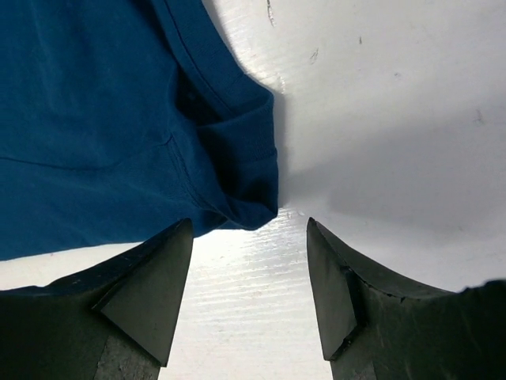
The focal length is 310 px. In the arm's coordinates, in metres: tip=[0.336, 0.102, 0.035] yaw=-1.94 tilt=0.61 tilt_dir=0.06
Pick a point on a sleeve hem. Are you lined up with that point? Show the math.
Sleeve hem: at (253, 199)
Spot straight below the gripper: (254, 219)
Gap right in the picture ~ -0.003 m
Gap up in the picture ~ 0.006 m
Picture right, in the arm's axes = (cos(yaw), sin(yaw)) = (cos(-1.94), sin(-1.94)) = (-0.361, -0.933)
Picture up, in the arm's axes = (-sin(yaw), cos(yaw)) = (0.933, -0.361)
Move = gap right * picture right + gap up * picture up = -0.003 * (-0.361, -0.933) + 0.006 * (0.933, -0.361) = (0.007, 0.001) m
Goal = tip + move = (0.336, 0.102) + (0.007, 0.001) = (0.343, 0.103) m
Distance to move = sqrt(0.007**2 + 0.001**2) = 0.007 m
Lined up (within 0.02 m)? 0.007 < 0.02, so yes
